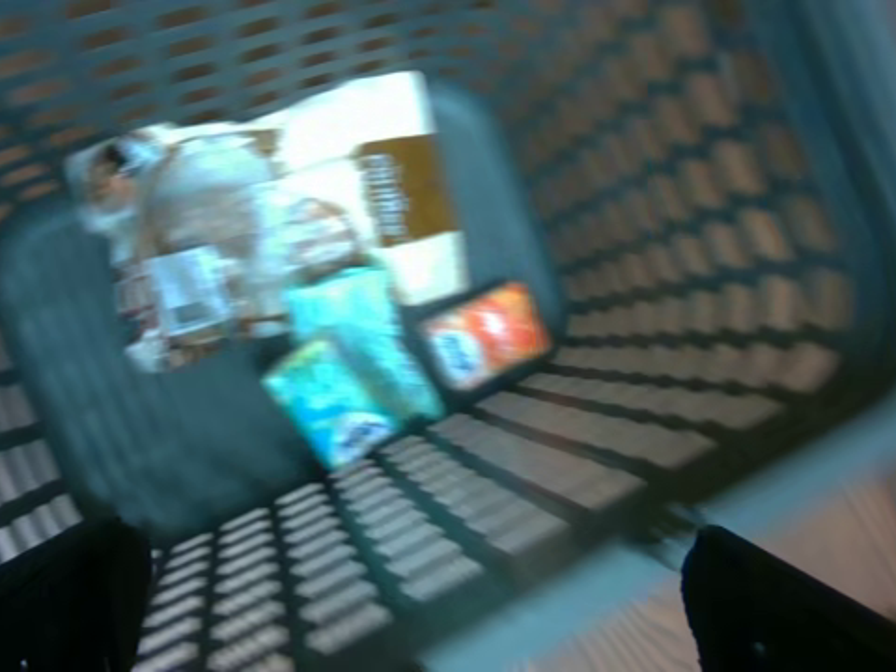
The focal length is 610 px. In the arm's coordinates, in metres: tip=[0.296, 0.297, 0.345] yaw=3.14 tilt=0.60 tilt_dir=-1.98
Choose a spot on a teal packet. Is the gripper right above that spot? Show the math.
Teal packet: at (316, 385)
Where the gripper would land: (281, 427)
Gap right in the picture ≈ 0.018 m
Gap up in the picture ≈ 0.028 m
Picture right, in the arm's axes = (cos(yaw), sin(yaw)) = (cos(3.14), sin(3.14)) = (-1.000, 0.002)
Picture up, in the arm's axes = (-sin(yaw), cos(yaw)) = (-0.002, -1.000)
Move = gap right · picture right + gap up · picture up = 0.018 · (-1.000, 0.002) + 0.028 · (-0.002, -1.000) = (-0.018, -0.028) m
Goal = tip + move = (0.296, 0.297) + (-0.018, -0.028) = (0.278, 0.269) m
Length of the move = √((-0.018)² + (-0.028)²) = 0.033 m
Lined up (within 0.02 m)? 0.033 ≥ 0.02, so no
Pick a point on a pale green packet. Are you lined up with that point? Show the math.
Pale green packet: at (344, 307)
Where the gripper would land: (281, 427)
Gap right in the picture ≈ 0.037 m
Gap up in the picture ≈ 0.079 m
Picture right, in the arm's axes = (cos(yaw), sin(yaw)) = (cos(3.14), sin(3.14)) = (-1.000, 0.002)
Picture up, in the arm's axes = (-sin(yaw), cos(yaw)) = (-0.002, -1.000)
Move = gap right · picture right + gap up · picture up = 0.037 · (-1.000, 0.002) + 0.079 · (-0.002, -1.000) = (-0.037, -0.079) m
Goal = tip + move = (0.296, 0.297) + (-0.037, -0.079) = (0.259, 0.218) m
Length of the move = √((-0.037)² + (-0.079)²) = 0.087 m
Lined up (within 0.02 m)? 0.087 ≥ 0.02, so no
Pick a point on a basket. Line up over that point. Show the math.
Basket: at (710, 249)
Where the gripper would land: (281, 427)
Gap right in the picture ≈ 0.206 m
Gap up in the picture ≈ 0.099 m
Picture right, in the arm's axes = (cos(yaw), sin(yaw)) = (cos(3.14), sin(3.14)) = (-1.000, 0.002)
Picture up, in the arm's axes = (-sin(yaw), cos(yaw)) = (-0.002, -1.000)
Move = gap right · picture right + gap up · picture up = 0.206 · (-1.000, 0.002) + 0.099 · (-0.002, -1.000) = (-0.206, -0.099) m
Goal = tip + move = (0.296, 0.297) + (-0.206, -0.099) = (0.090, 0.198) m
Length of the move = √((-0.206)² + (-0.099)²) = 0.229 m
Lined up to begin with (within 0.02 m)? 0.229 ≥ 0.02, so no
